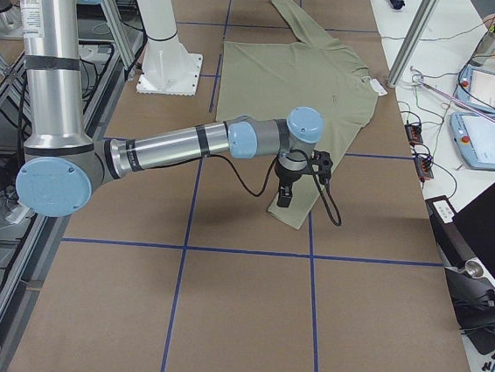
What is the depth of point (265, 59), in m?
1.549
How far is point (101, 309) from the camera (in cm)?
91.6
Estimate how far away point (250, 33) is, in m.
1.665
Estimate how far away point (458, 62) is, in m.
1.700
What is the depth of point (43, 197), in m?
0.569
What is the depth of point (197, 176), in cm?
116.8
